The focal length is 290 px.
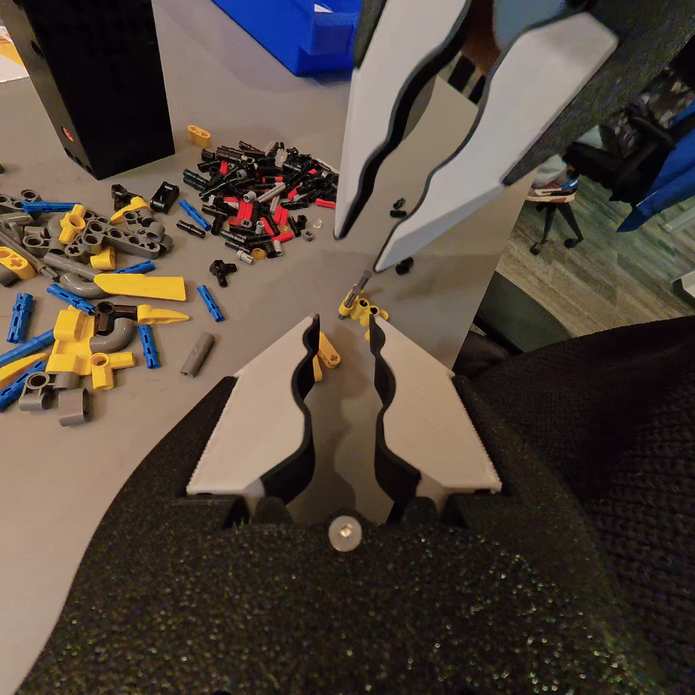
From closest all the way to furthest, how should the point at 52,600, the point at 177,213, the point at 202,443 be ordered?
the point at 202,443 → the point at 52,600 → the point at 177,213

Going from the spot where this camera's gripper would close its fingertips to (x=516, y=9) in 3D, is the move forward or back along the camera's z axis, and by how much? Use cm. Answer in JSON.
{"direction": "back", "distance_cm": 5.3}

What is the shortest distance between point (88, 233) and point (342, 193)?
0.13 meters

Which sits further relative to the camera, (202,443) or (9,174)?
(9,174)

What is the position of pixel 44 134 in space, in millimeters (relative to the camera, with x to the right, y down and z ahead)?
(-185, -130, 179)

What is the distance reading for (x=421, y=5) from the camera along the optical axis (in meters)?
0.09

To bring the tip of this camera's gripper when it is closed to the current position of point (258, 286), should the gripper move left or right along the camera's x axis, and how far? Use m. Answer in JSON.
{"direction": "left", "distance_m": 0.057}

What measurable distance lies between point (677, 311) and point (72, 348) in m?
3.14

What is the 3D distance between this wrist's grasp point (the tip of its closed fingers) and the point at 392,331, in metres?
0.04

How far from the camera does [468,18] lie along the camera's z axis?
94mm

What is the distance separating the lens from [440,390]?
0.293 ft

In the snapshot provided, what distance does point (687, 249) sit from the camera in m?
2.69

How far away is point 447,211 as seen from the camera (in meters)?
0.12

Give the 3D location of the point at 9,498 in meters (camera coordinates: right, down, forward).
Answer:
(-0.127, 0.057, 0.109)

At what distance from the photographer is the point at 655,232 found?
2594mm

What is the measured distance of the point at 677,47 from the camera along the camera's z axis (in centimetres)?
7.7

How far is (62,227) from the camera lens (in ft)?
0.49

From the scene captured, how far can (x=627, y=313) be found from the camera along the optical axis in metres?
1.81

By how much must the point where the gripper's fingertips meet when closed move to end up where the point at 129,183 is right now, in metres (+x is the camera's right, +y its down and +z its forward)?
(-0.138, -0.090, 0.032)

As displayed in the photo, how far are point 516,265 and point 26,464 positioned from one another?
190.5cm

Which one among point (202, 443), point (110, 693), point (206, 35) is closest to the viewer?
point (110, 693)

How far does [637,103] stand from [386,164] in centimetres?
166.0

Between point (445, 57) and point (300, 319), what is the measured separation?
135 mm

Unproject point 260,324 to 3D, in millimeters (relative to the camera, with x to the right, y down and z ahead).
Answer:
(-52, -14, 175)

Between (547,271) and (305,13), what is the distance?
1888 millimetres

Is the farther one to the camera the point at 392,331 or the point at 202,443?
the point at 392,331

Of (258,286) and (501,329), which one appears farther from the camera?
(501,329)
